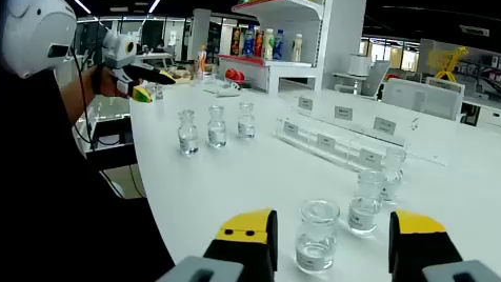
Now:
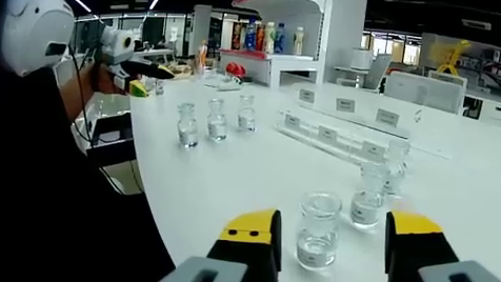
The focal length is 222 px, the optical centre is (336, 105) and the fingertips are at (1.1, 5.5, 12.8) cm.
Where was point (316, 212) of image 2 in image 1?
[315, 218]
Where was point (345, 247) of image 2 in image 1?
[343, 252]
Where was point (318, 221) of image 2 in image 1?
[317, 227]
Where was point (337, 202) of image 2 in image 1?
[335, 209]
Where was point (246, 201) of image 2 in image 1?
[246, 206]
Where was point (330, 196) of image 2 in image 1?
[328, 203]
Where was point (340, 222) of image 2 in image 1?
[338, 228]
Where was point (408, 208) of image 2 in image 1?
[410, 210]
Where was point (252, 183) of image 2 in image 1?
[251, 189]
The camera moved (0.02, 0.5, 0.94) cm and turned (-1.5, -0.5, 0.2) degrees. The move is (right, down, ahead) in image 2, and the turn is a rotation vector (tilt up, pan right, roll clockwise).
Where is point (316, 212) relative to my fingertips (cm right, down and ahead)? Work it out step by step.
Same point in image 1: (315, 218)
Lens distortion: too large to triangulate
Estimated depth ≈ 17.6 cm
Right of the camera ≈ -1.7 cm
Down from the camera ≈ 9.2 cm
From the fingertips = (right, down, depth) - fingertips = (-1.7, 9.2, 17.6) - (1.1, 5.5, 12.8) = (-2.8, 3.7, 4.8) cm
Between the fingers? no
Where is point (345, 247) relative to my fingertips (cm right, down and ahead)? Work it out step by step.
Same point in image 1: (343, 252)
Lens distortion: too large to triangulate
Estimated depth ≈ 23.1 cm
Right of the camera ≈ 1.2 cm
Down from the camera ≈ 17.4 cm
From the fingertips = (right, down, depth) - fingertips = (1.2, 17.4, 23.1) - (1.1, 5.5, 12.8) = (0.1, 11.9, 10.3) cm
Between the fingers? no
